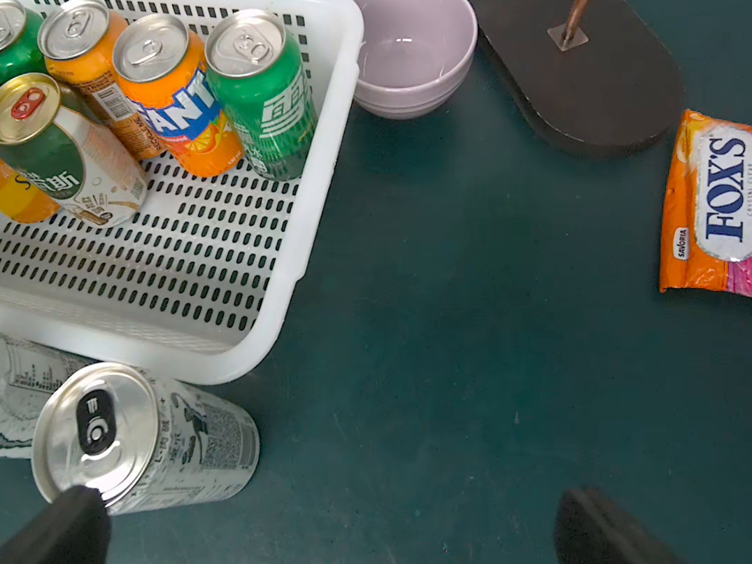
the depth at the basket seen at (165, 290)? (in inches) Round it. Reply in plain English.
From where the picture was taken, the basket seen at (165, 290) is about 15 inches away.

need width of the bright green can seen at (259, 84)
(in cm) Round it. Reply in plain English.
To fit around the bright green can seen at (259, 84), the fingers should spread 6 centimetres.

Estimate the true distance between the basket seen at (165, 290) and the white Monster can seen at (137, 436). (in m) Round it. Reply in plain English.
The basket seen at (165, 290) and the white Monster can seen at (137, 436) sit about 0.20 metres from each other.

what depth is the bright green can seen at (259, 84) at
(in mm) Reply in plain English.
From the lens, the bright green can seen at (259, 84) is about 304 millimetres away.

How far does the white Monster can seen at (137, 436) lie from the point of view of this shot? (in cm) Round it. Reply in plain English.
In this image, the depth of the white Monster can seen at (137, 436) is roughly 19 centimetres.

